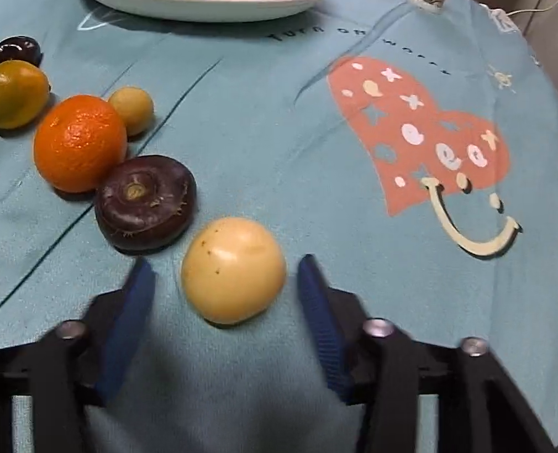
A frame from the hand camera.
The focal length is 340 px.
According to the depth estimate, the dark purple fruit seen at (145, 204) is 0.121 metres from the camera.
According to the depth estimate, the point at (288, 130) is 0.181 metres from the camera.
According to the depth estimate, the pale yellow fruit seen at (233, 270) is 0.105 metres from the camera.
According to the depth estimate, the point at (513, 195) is 0.199 metres from the camera.
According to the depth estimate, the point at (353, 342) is 0.081 metres from the camera.
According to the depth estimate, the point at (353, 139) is 0.189 metres from the camera.
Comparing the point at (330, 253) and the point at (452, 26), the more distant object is the point at (452, 26).
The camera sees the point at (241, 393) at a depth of 0.113 metres.
